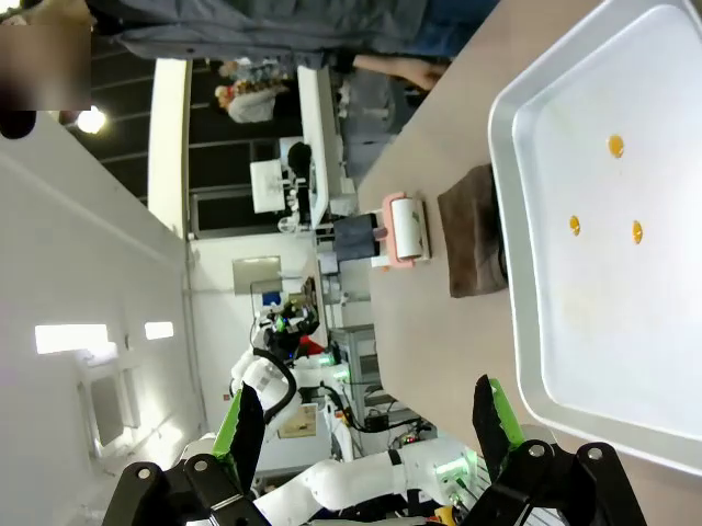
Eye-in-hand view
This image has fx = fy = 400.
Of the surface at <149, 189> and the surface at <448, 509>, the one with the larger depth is the surface at <149, 189>.
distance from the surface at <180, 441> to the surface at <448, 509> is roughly 15 ft
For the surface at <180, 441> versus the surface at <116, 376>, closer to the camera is the surface at <116, 376>.
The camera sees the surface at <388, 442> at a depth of 8 ft.
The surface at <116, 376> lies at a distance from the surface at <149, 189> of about 12 ft.
